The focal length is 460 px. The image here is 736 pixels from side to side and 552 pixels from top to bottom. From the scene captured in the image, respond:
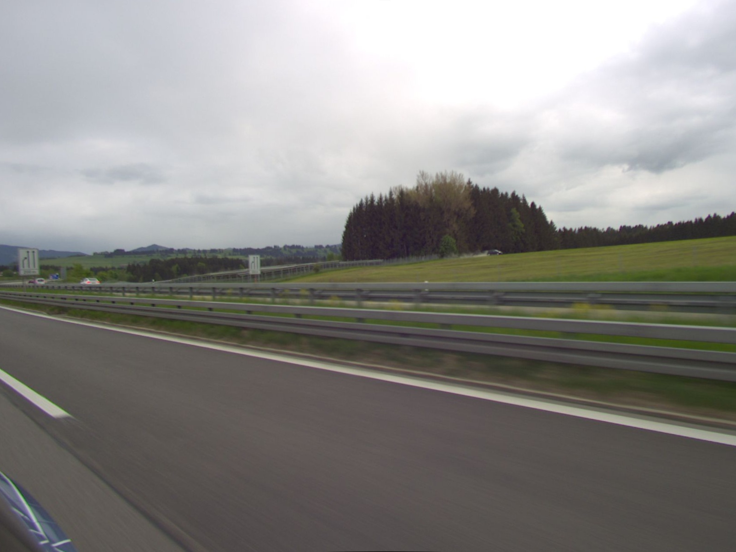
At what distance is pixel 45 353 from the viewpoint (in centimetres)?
1008

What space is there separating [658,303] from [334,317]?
6.34m

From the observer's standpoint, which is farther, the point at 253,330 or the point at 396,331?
the point at 253,330

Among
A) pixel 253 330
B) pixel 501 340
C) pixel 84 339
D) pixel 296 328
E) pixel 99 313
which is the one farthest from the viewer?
pixel 99 313

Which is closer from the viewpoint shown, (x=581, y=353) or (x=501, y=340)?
(x=581, y=353)

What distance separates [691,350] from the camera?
4905 mm

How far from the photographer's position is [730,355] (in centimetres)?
468

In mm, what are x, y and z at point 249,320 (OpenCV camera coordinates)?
(-2822, 1038, 11136)

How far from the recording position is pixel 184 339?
1233 cm

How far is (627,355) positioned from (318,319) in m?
6.97

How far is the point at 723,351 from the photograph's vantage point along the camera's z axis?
470 cm

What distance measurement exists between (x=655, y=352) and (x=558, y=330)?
62.1 inches

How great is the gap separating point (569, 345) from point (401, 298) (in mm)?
6143

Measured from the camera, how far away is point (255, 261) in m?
49.7

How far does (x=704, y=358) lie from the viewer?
15.9 ft

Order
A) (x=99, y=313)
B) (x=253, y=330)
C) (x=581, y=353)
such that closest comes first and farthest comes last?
(x=581, y=353), (x=253, y=330), (x=99, y=313)

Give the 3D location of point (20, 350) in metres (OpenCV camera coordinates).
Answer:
(-7.60, 1.58, 10.41)

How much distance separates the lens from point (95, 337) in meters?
12.9

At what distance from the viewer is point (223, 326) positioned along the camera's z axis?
467 inches

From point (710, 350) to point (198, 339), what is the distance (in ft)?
35.2

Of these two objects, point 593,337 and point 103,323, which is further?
point 103,323

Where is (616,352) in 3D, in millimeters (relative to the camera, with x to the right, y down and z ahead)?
(3053, 911, 5509)

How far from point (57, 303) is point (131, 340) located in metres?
15.0
